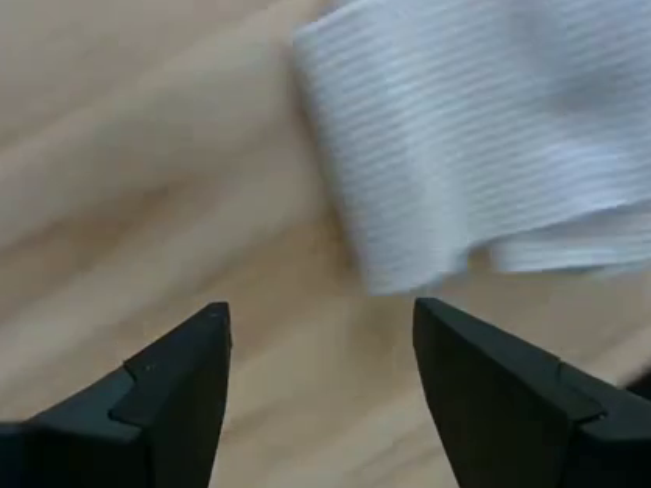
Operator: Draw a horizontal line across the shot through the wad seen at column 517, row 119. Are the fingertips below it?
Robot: Yes.
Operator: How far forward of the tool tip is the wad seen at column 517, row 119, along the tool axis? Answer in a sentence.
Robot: In the pointing direction, the distance still to close between the jaws and the wad seen at column 517, row 119 is 5.6 cm.
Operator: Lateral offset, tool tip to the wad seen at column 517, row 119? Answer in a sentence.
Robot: The left/right gap between the gripper fingers and the wad seen at column 517, row 119 measures 6.3 cm right.
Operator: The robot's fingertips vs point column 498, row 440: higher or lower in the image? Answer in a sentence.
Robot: The robot's fingertips are higher in the image.
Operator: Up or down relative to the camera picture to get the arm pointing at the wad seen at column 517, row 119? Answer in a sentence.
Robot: Judging by the wrist camera, the tool tip reaches alignment with the wad seen at column 517, row 119 by moving up.
